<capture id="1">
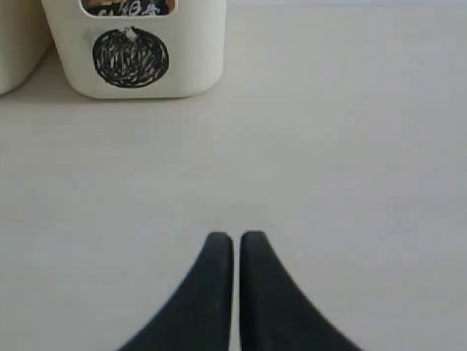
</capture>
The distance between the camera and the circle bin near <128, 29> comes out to 0.415 metres.
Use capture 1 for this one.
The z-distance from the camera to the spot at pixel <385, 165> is 0.404 metres.
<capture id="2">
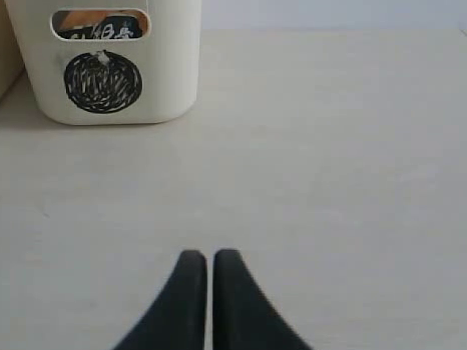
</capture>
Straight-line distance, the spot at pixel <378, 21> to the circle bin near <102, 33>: 0.403 metres.
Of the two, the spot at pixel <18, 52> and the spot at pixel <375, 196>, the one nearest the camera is the spot at pixel <375, 196>.
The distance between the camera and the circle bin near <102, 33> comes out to 0.417 metres.
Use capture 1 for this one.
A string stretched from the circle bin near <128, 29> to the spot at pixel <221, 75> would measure 0.127 metres.
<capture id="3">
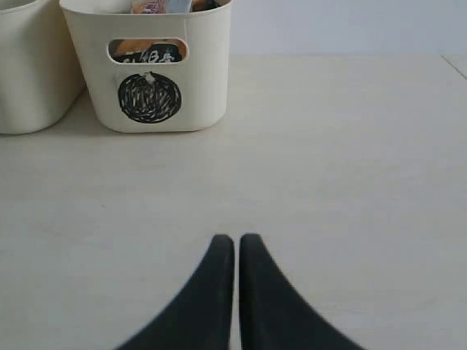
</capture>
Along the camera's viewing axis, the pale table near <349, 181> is 0.407 metres out.
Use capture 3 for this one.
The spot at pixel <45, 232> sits 0.357 metres from the camera.
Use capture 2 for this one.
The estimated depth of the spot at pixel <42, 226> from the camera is 0.366 metres.
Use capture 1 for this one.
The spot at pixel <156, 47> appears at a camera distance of 0.429 metres.
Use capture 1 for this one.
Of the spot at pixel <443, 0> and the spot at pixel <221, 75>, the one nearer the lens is the spot at pixel <221, 75>.
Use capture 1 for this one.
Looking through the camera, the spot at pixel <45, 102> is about 0.473 metres away.
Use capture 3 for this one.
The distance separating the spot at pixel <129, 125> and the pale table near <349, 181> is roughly 0.252 metres.
